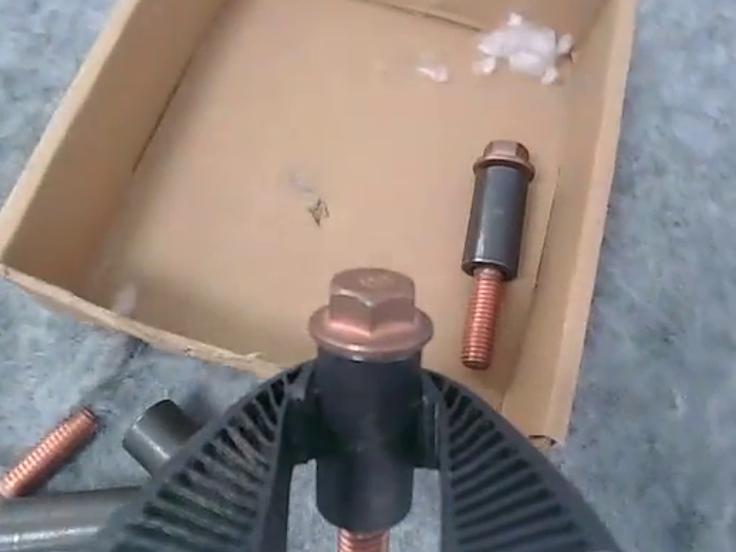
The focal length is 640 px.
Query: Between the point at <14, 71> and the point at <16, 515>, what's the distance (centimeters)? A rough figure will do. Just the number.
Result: 16
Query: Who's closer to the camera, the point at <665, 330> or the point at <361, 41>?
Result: point at <665, 330>
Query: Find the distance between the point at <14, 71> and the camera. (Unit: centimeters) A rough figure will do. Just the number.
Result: 24
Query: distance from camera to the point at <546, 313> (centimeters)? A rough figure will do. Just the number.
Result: 18
